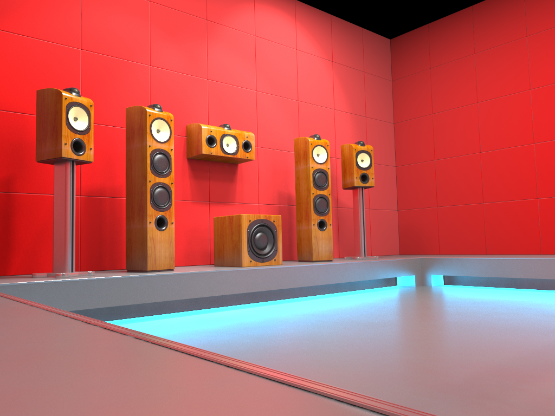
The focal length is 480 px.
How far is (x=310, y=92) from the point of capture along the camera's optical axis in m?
4.67

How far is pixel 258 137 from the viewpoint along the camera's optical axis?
13.8ft

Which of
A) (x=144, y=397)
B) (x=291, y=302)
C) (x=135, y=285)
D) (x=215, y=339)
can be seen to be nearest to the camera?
(x=144, y=397)

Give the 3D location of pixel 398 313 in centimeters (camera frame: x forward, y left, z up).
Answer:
(265, -67, -58)

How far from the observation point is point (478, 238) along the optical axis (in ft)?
15.5

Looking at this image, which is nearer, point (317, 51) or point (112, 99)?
point (112, 99)

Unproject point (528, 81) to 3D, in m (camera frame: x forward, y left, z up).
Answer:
(4.40, -2.30, 1.16)

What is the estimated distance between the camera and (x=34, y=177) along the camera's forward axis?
9.88ft

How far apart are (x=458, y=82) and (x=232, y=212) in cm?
276

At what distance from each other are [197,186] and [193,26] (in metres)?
1.29

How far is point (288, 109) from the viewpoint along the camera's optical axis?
14.6ft

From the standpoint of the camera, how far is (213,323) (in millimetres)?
2469

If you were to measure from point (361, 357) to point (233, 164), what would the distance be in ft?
8.48

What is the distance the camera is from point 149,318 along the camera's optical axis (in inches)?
106

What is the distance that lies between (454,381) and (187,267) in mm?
2330

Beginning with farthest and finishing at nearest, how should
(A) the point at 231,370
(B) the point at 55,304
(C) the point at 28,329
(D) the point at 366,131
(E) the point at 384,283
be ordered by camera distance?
(D) the point at 366,131 > (E) the point at 384,283 > (B) the point at 55,304 > (C) the point at 28,329 > (A) the point at 231,370

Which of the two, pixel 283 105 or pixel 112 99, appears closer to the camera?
pixel 112 99

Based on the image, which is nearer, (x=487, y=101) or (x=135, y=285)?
(x=135, y=285)

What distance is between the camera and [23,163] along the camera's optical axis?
2971 millimetres

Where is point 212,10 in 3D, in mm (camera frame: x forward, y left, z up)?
(3985, 541, 1642)

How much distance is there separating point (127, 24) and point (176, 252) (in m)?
1.70

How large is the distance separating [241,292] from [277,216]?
70 cm

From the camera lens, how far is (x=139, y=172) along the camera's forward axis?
9.65 ft
